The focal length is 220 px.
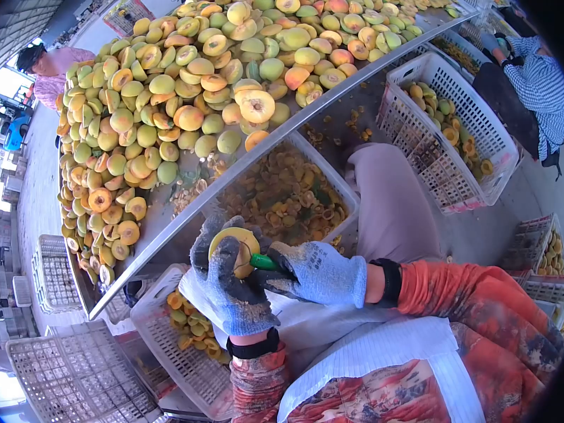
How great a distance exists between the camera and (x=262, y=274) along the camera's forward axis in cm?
24.6

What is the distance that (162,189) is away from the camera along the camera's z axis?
50.0 cm

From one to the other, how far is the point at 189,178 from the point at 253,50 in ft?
1.18

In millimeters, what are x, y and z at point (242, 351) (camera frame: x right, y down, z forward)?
(-46, 174, 225)

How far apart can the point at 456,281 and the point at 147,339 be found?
0.94 metres

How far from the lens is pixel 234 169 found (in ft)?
1.35

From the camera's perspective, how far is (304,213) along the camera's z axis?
0.62 metres

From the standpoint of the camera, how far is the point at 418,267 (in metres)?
0.22

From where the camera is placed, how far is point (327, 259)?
0.796 ft

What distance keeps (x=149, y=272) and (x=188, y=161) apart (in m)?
0.41

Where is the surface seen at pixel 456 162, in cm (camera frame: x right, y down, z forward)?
(54.2, -15.2, 49.4)

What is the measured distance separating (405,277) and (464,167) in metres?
0.51

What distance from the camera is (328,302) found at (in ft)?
0.76

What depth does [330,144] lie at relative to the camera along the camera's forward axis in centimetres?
85.5

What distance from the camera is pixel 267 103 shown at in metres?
0.40

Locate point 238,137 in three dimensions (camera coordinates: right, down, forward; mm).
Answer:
(-96, -169, 465)
